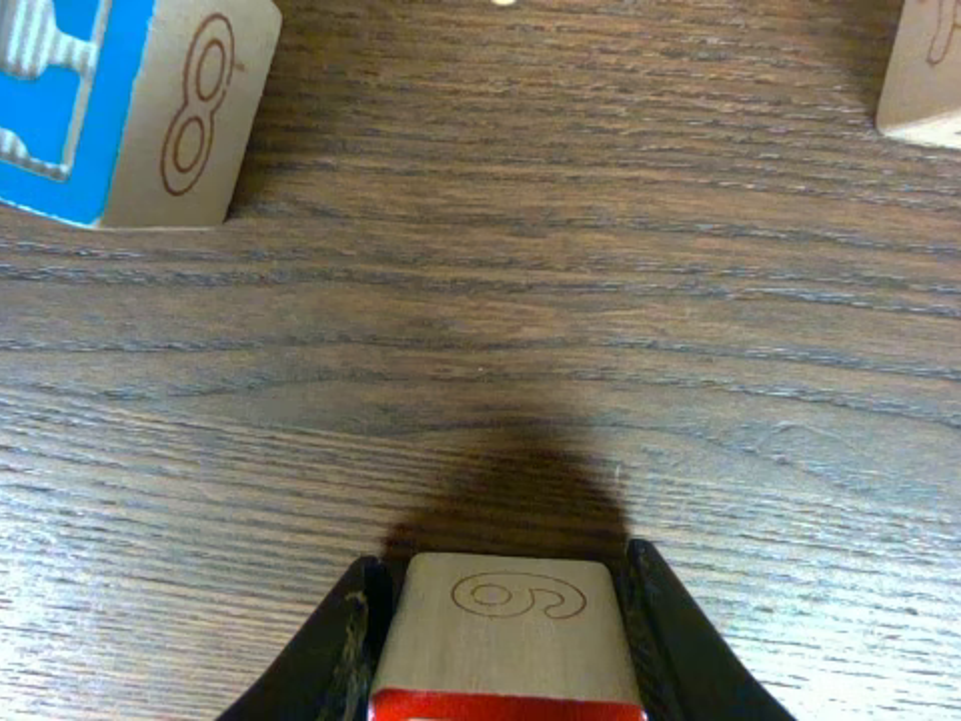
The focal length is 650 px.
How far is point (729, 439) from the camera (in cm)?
9.7
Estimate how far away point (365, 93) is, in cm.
8.7
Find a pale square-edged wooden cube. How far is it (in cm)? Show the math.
Pixel: (503, 649)
Endpoints: (387, 636), (623, 636)
Size in pixels = 623 − 387 = 236 px
Physical size ≈ 2.9 cm
Depth = focal length × physical size ÷ size in pixels = 650 × 2.9 ÷ 236 = 8.0 cm
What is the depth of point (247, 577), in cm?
10.0
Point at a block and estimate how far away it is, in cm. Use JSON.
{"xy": [73, 107], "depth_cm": 5.8}
